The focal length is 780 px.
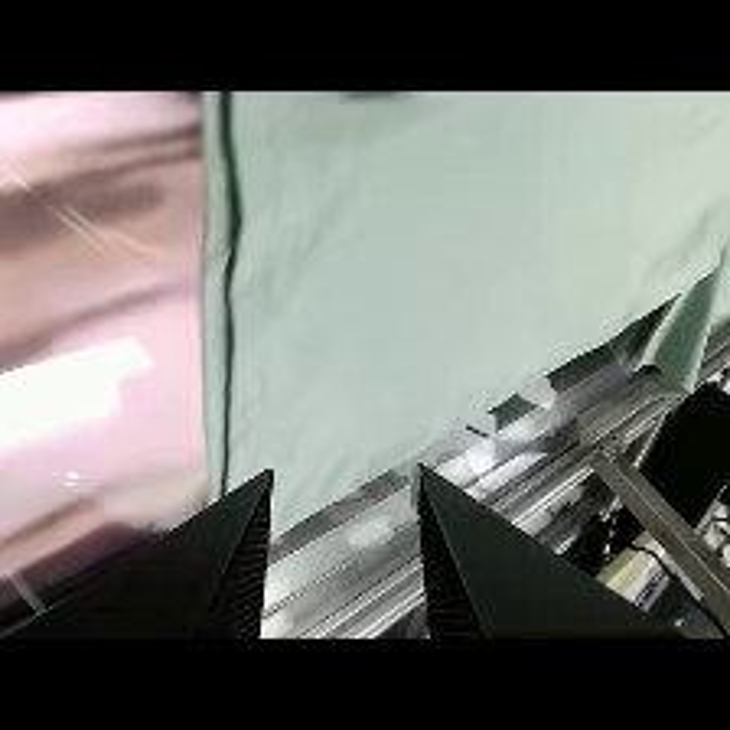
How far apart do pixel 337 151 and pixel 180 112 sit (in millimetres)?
59

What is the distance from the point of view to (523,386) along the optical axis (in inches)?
17.81

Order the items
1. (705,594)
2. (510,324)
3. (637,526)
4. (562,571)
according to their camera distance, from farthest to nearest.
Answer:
(637,526) > (705,594) > (510,324) > (562,571)

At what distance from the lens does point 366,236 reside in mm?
268

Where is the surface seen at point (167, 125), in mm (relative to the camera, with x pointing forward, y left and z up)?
(187, 41, 60)

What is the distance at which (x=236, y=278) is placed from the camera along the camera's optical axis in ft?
0.77

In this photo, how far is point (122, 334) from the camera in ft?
0.71

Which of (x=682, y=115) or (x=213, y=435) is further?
(x=682, y=115)

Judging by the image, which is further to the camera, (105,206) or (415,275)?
(415,275)

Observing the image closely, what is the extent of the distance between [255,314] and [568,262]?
0.689 ft

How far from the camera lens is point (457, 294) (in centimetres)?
33.7

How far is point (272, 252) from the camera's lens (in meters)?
0.24

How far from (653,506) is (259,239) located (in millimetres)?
469

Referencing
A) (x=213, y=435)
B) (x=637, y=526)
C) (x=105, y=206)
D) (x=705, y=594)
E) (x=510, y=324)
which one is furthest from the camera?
(x=637, y=526)

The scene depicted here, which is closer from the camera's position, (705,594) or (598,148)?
(598,148)

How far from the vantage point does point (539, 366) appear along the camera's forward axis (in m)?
0.45

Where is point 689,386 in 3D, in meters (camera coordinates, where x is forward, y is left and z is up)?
(0.624, -0.278, -0.007)

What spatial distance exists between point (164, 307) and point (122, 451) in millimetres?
52

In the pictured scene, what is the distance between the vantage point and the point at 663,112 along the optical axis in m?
0.38

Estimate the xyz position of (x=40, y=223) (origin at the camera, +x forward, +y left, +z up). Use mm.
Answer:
(179, 68, 35)

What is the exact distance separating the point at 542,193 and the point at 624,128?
5.8 centimetres

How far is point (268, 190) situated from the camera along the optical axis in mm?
223

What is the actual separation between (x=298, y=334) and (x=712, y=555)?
0.43 meters
